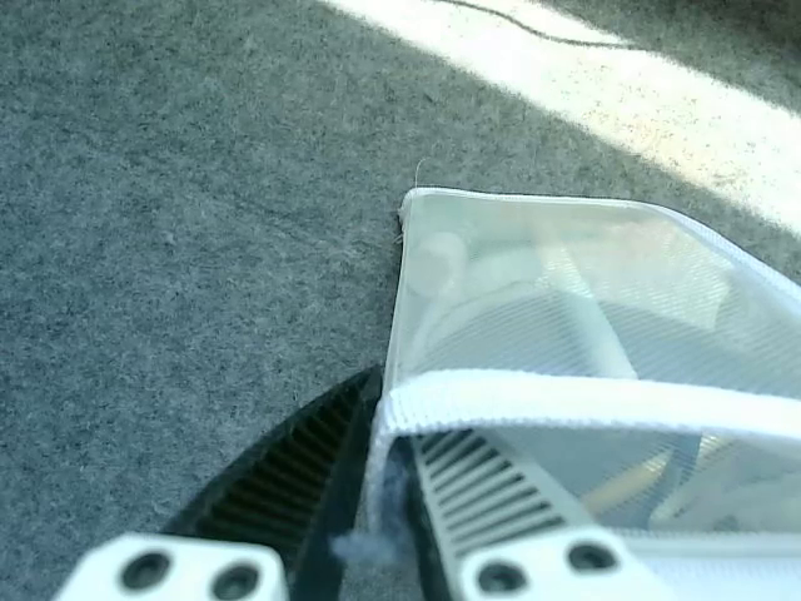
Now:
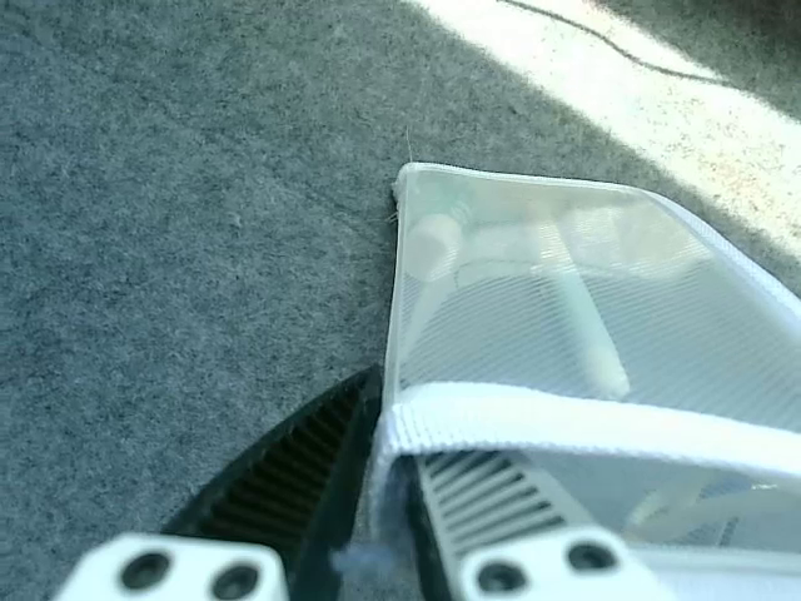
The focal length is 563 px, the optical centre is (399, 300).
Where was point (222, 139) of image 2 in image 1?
[146, 161]
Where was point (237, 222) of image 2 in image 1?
[170, 239]
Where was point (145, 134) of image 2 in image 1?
[71, 166]
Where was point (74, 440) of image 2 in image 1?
[33, 474]
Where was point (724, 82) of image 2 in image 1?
[630, 45]
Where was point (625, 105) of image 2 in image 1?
[536, 80]
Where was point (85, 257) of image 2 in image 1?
[25, 293]
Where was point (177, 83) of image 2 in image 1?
[96, 112]
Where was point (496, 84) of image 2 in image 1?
[409, 75]
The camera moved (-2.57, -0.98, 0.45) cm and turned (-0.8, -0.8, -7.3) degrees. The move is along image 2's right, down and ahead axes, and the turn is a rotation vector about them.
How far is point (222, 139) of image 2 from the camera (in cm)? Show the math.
In image 1: (146, 161)
Lens distortion: small
With the camera's turn undone = (146, 161) rotated by (0.8, 0.8, 7.3) degrees = (175, 123)
Disparity in x = 175 - 222 = -47 px
Pixels from centre = 175 - 399 = -224 px
Depth = (focal length · move right - pixels from centre · move ahead) / disparity = (563 · (-2.57) - (-224) · 0.45) / (-47) = (-1446.91 - (-100.8)) / (-47) = -1346.11 / (-47) = 28.6 cm
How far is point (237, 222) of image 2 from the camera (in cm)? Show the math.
In image 1: (170, 239)
Lens distortion: small
With the camera's turn undone = (170, 239) rotated by (0.8, 0.8, 7.3) degrees = (189, 203)
Disparity in x = 189 - 237 = -48 px
Pixels from centre = 189 - 399 = -210 px
Depth = (focal length · move right - pixels from centre · move ahead) / disparity = (563 · (-2.57) - (-210) · 0.45) / (-48) = (-1446.91 - (-94.5)) / (-48) = -1352.41 / (-48) = 28.2 cm
